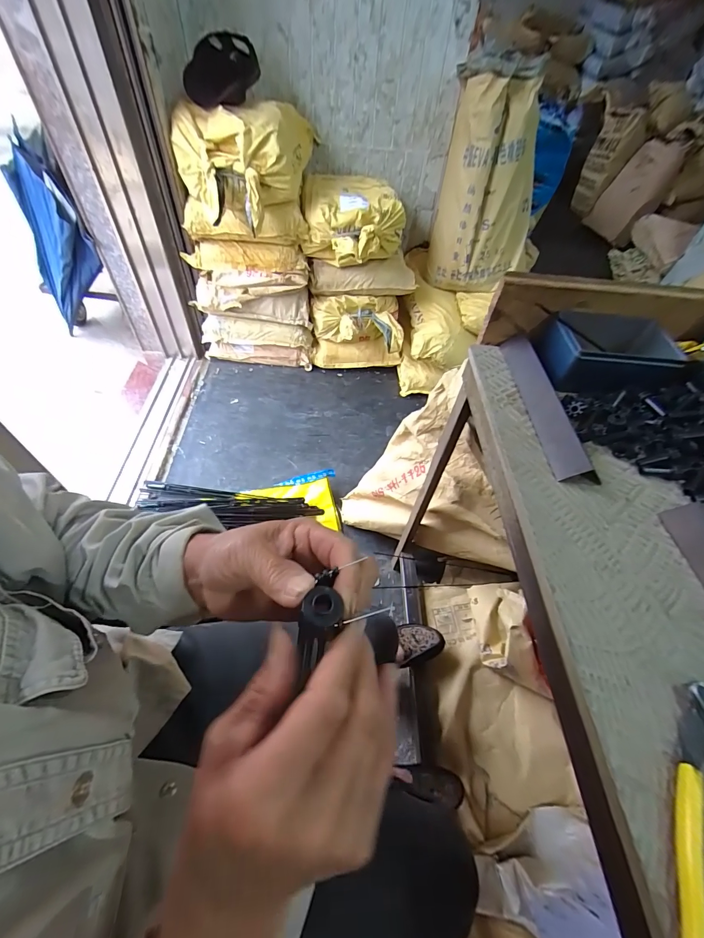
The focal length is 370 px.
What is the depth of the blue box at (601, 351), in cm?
49.0
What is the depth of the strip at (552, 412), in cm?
45.8
